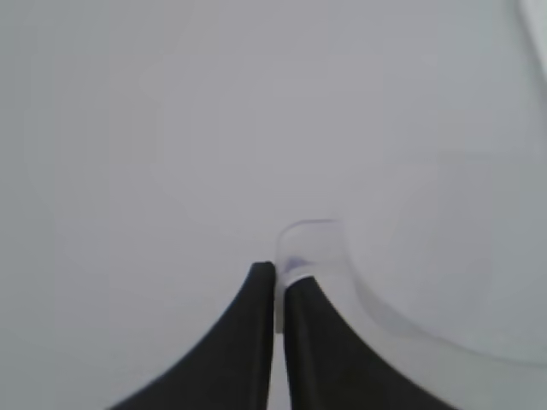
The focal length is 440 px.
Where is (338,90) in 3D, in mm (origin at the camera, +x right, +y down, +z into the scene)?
(44, -76, 331)

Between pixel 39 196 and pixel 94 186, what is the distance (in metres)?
0.042

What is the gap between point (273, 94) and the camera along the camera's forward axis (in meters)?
0.332

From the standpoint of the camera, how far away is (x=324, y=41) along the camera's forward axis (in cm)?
33.9

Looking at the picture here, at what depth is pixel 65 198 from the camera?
33.1 cm

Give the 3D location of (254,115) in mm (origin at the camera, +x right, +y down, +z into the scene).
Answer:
(-19, -58, 330)

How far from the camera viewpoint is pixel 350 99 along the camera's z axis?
0.329 meters

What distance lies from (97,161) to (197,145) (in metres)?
0.077

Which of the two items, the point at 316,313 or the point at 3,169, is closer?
the point at 316,313

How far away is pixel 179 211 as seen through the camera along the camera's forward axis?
322 mm

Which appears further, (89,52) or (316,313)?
(89,52)

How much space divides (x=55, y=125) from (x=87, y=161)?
0.131 ft

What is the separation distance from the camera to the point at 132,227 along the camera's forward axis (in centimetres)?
32.4

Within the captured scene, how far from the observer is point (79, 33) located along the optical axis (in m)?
0.353

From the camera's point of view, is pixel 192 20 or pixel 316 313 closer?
pixel 316 313

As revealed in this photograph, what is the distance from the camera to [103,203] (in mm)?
328

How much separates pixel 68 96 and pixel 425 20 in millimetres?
280

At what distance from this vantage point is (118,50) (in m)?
0.348

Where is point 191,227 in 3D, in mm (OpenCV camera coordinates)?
(-63, 25, 319)

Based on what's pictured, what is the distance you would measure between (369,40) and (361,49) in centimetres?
1.0

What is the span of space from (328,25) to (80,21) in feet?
0.646
